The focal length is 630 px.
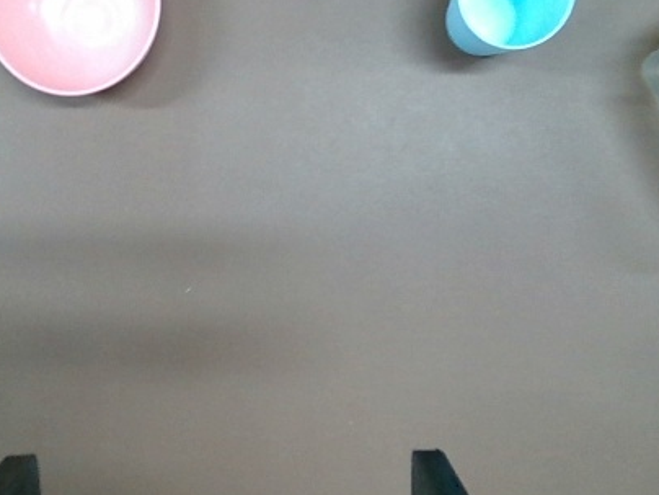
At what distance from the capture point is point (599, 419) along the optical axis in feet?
1.794

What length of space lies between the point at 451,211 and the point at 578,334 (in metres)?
0.146

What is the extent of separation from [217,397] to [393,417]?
5.84 inches

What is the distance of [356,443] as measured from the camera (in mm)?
540

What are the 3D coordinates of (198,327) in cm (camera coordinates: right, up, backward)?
(-11.0, -6.6, -52.1)

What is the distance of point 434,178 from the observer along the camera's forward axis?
51.5 cm

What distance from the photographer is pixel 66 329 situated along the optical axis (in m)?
0.516

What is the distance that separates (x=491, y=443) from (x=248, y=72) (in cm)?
36.6

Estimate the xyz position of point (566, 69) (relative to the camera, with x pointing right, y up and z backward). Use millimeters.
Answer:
(185, 140, -509)

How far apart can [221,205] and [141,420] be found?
197 mm

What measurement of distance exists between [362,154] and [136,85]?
0.191 m

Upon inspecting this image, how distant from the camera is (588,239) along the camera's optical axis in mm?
527

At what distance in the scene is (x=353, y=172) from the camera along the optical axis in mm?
511

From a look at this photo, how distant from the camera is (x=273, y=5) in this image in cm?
49.1

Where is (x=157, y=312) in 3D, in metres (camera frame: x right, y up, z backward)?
(-0.144, -0.054, -0.518)

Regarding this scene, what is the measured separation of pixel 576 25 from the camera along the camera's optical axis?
0.505 m

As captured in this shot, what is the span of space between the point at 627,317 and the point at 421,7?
0.984ft

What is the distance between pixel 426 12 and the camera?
0.498 meters
